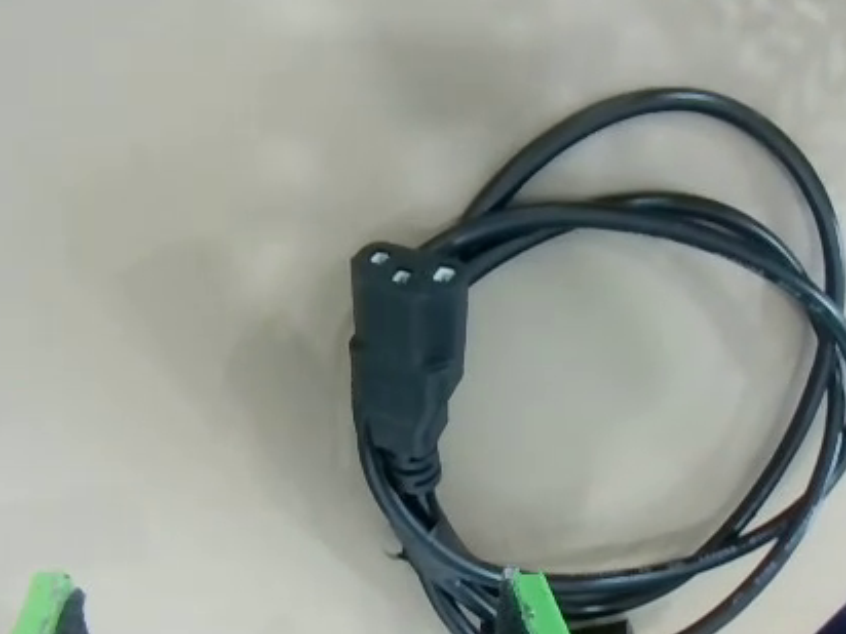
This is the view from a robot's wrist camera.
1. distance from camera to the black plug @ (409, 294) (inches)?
~5.4in
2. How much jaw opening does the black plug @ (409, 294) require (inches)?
~0.9in
